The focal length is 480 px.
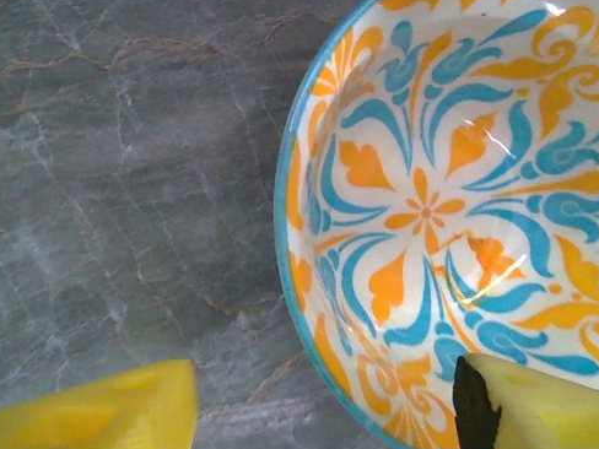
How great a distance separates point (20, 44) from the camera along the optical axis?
12.7cm

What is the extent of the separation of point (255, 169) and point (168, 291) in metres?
0.04

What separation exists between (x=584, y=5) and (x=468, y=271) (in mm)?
84

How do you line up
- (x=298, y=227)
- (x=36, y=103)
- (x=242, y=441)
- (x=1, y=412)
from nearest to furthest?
(x=1, y=412) < (x=298, y=227) < (x=36, y=103) < (x=242, y=441)

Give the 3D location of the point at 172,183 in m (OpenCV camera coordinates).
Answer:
(-0.036, -0.012, 0.140)

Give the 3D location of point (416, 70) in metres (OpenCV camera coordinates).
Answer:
(0.034, -0.045, 0.136)

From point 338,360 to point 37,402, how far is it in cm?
5.5

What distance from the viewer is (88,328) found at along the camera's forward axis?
0.14m

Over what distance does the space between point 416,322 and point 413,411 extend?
40mm

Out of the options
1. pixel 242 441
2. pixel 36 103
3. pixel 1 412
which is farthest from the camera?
pixel 242 441

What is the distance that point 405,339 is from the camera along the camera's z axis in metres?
0.14

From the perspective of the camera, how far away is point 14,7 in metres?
0.13

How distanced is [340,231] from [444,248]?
3.8 centimetres

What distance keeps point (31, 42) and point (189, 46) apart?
41 mm

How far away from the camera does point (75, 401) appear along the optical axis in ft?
0.25

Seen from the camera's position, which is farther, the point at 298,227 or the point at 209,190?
the point at 209,190

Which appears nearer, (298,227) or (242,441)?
(298,227)

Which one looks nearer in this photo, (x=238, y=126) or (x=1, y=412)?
(x=1, y=412)

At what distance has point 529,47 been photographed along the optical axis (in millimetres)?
128

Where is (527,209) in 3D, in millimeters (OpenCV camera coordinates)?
(76, -5, 158)

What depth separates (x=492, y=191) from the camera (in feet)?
0.52

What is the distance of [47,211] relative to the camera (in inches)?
5.18

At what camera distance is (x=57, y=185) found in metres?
0.13
